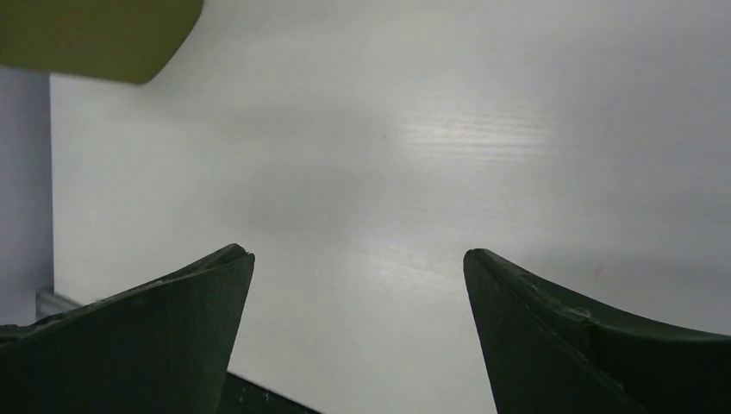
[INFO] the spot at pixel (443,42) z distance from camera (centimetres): 31.8
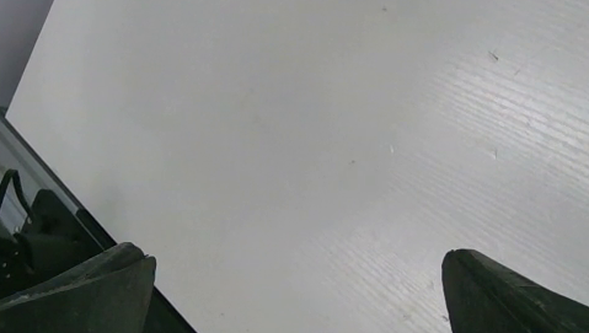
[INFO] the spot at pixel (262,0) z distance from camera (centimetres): 45.5
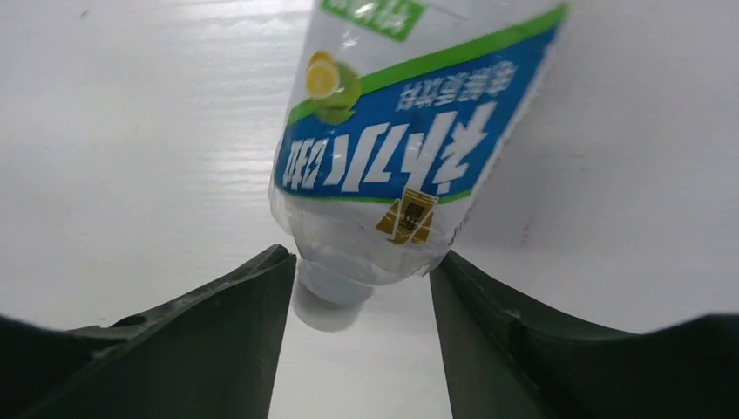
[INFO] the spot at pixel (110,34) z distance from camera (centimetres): 15.4
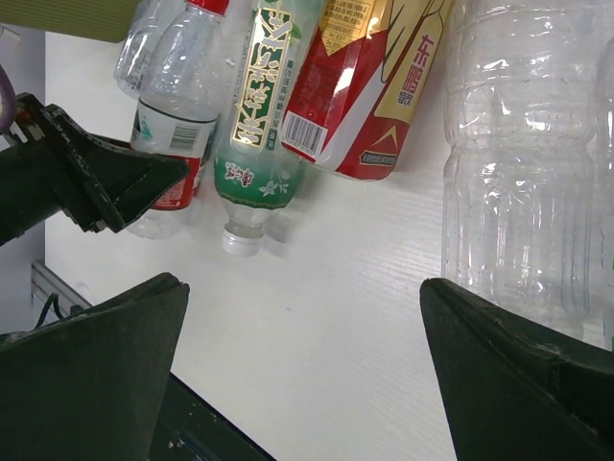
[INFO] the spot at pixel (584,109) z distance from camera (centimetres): 17.1
